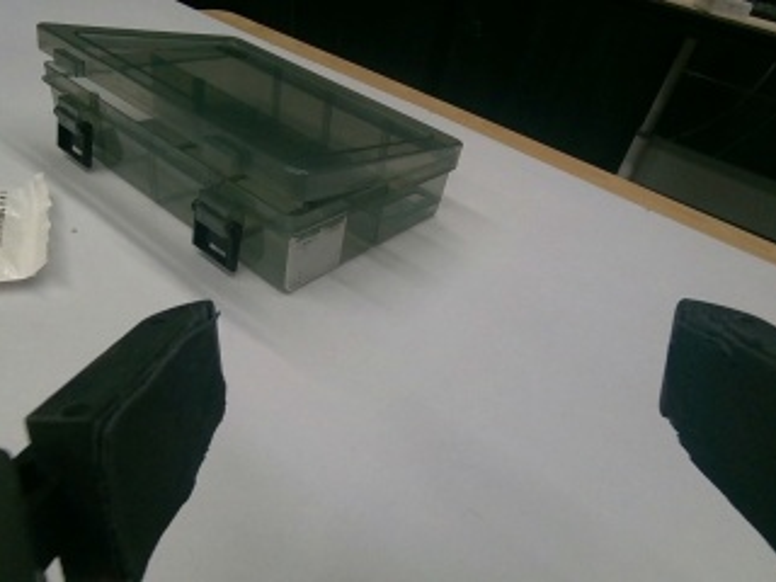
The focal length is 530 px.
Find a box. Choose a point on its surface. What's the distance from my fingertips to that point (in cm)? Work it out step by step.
Where the fingertips would meet: at (436, 322), depth ≈ 11.2 cm
Box: at (297, 170), depth ≈ 19.9 cm
Forward = object depth - fingertip depth = 19.9 - 11.2 = 8.7 cm
Right of the fingertips ≈ -4.6 cm
Down from the fingertips ≈ -5.2 cm
Total distance = √(forward² + right² + down²) = √(8.7² + (-4.6)² + (-5.2)²) = 11.1 cm
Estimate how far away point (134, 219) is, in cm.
25.8
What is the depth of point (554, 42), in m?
1.892
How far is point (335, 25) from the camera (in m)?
1.549
